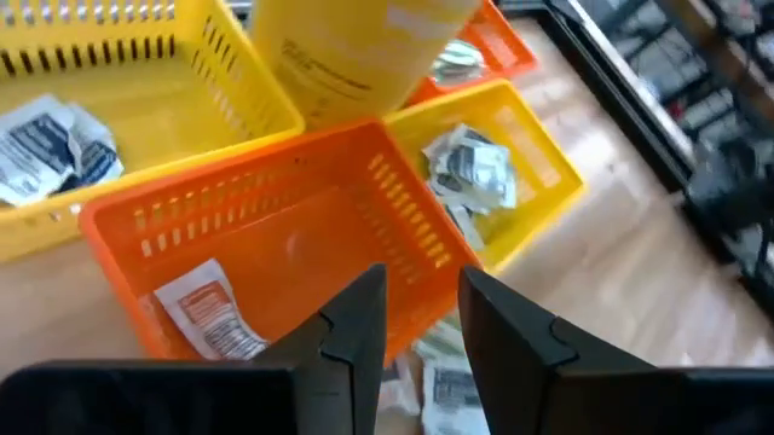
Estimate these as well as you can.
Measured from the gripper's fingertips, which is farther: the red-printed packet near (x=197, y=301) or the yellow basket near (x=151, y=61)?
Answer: The yellow basket.
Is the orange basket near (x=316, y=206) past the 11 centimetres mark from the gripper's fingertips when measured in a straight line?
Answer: Yes.
